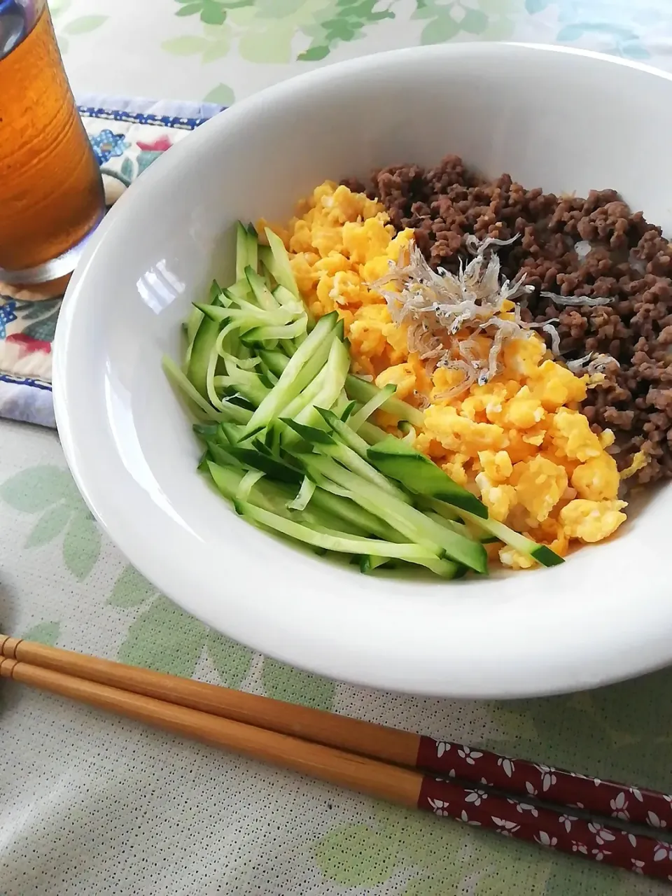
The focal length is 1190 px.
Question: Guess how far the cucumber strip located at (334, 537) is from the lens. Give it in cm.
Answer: 30.2 centimeters

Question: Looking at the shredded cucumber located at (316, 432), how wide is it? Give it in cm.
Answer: 5.0 centimeters

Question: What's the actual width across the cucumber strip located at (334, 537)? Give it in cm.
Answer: 0.4 centimeters

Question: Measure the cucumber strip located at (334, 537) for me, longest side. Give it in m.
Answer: 0.052 meters

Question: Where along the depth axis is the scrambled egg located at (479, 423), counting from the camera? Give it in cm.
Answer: 31.4 centimeters

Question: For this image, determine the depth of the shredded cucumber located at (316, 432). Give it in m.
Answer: 0.313 meters

